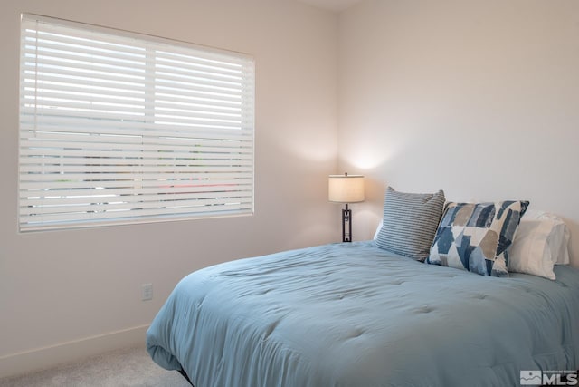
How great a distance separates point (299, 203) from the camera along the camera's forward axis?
3.72 metres

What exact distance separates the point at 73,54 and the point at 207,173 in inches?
49.2

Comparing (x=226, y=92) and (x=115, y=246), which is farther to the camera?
(x=226, y=92)

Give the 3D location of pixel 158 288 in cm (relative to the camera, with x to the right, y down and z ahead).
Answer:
(-100, 73, 296)

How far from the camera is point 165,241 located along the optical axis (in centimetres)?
298

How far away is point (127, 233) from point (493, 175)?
262 centimetres

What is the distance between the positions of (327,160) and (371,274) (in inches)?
78.3

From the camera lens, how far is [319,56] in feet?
12.5

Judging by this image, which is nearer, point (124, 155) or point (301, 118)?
point (124, 155)

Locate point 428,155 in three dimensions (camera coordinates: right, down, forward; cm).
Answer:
(110, -30, 307)

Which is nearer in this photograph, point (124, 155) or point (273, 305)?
point (273, 305)

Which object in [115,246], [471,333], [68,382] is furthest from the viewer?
[115,246]

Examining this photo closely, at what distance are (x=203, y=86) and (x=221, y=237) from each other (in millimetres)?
1251

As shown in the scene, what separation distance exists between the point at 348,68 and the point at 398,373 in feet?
10.5

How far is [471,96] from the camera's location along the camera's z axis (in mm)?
2770

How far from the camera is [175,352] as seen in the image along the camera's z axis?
6.50 ft

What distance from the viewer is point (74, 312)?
2.64 meters

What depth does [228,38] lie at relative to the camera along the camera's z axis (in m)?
3.23

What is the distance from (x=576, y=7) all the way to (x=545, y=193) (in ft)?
3.55

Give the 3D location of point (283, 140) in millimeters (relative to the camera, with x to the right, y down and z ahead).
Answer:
(-54, -486, 3582)

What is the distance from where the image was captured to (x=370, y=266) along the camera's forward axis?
2252mm

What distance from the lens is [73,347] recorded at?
2.62 metres

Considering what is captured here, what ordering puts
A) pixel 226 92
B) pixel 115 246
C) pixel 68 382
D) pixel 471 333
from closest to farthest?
pixel 471 333 < pixel 68 382 < pixel 115 246 < pixel 226 92
